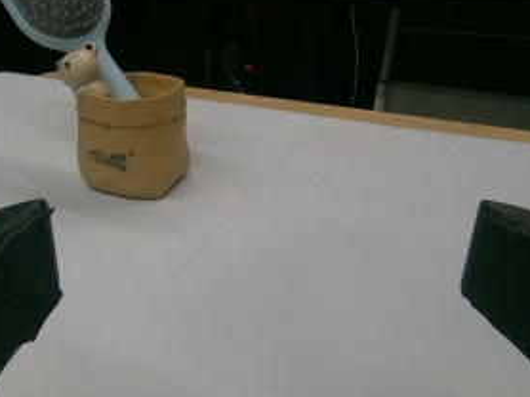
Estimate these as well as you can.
Check this for me: is the tan bag-shaped holder @ (134, 155) narrower than 0.16 metres? Write 1 for yes and 0 for no.
1
The hairbrush stays where it is. Does the tan bag-shaped holder @ (134, 155) need to move up or down in the image to get there?
up
To be horizontally centred in the wrist-camera photo, does the tan bag-shaped holder @ (134, 155) need to move right or left?
right
